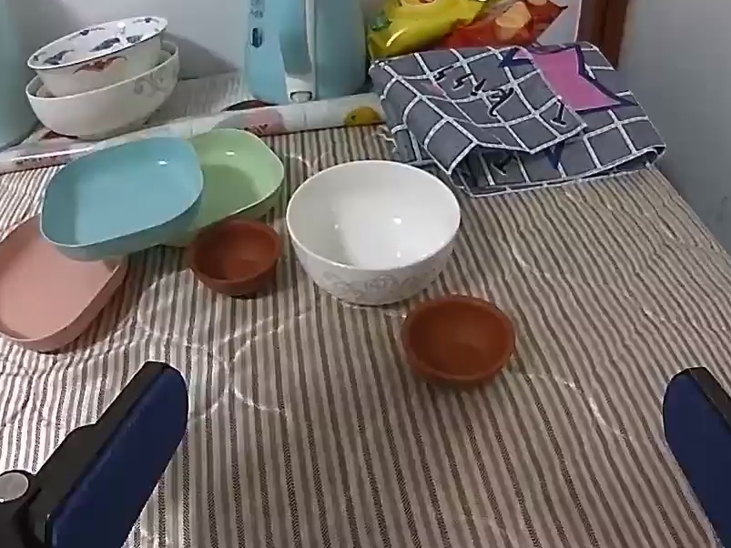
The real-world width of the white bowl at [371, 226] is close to 117 mm.
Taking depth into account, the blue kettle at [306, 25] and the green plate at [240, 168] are 152 mm apart.
